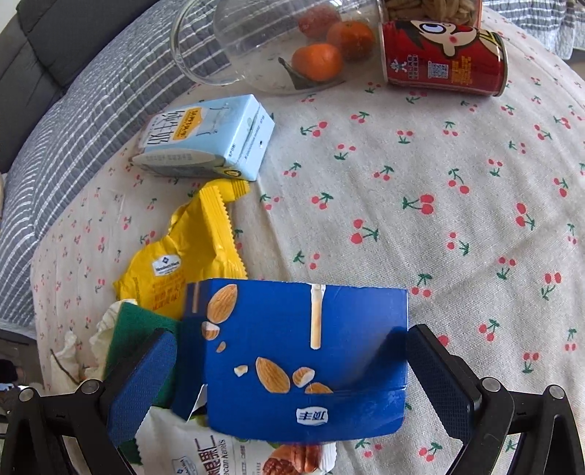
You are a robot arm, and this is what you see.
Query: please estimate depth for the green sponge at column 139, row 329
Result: around 10.7 cm
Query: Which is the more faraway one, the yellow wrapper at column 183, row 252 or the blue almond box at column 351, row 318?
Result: the yellow wrapper
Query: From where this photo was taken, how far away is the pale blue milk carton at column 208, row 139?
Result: around 14.4 cm
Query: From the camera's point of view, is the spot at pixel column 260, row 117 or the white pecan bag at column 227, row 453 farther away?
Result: the spot at pixel column 260, row 117
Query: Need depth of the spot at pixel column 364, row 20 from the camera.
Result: around 14.0 cm
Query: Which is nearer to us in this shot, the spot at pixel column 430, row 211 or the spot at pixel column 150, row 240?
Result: the spot at pixel column 430, row 211
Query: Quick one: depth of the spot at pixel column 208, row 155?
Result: around 14.3 cm
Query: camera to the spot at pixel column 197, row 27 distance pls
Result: around 20.6 cm
